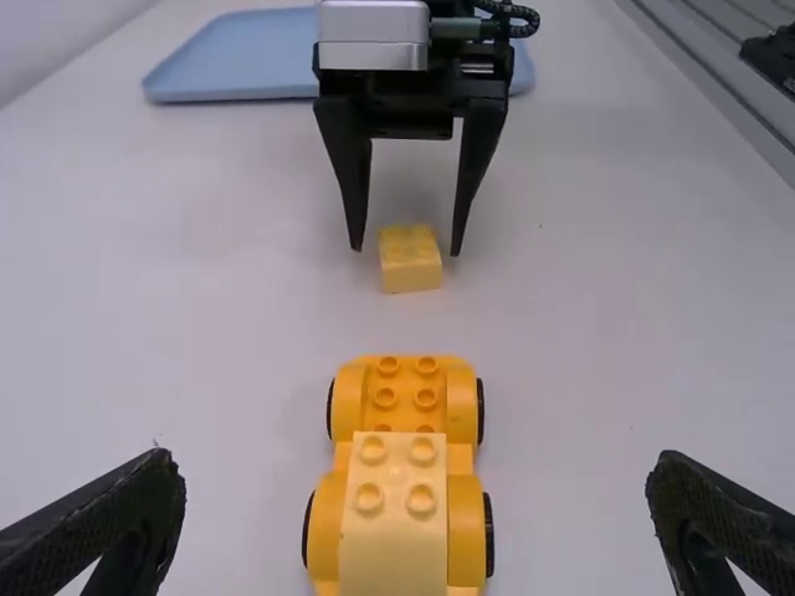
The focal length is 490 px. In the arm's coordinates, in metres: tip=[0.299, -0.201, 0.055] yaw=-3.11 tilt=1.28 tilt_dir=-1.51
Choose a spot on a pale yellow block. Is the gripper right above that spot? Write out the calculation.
Pale yellow block: at (395, 509)
Going straight down, the gripper lands at: (432, 581)
Offset right in the picture ≈ -0.010 m
Offset up in the picture ≈ 0.017 m
Picture right, in the arm's axes = (cos(yaw), sin(yaw)) = (cos(-3.11), sin(-3.11)) = (-1.000, -0.032)
Picture up, in the arm's axes = (-sin(yaw), cos(yaw)) = (0.032, -1.000)
Move = offset right × picture right + offset up × picture up = -0.010 × (-1.000, -0.032) + 0.017 × (0.032, -1.000) = (0.011, -0.017) m
Target = tip + move = (0.299, -0.201) + (0.011, -0.017) = (0.310, -0.218) m
Distance to move = √(0.011² + (-0.017)²) = 0.02025 m
Lined up (within 0.02 m)? 0.02025 ≥ 0.02, so no
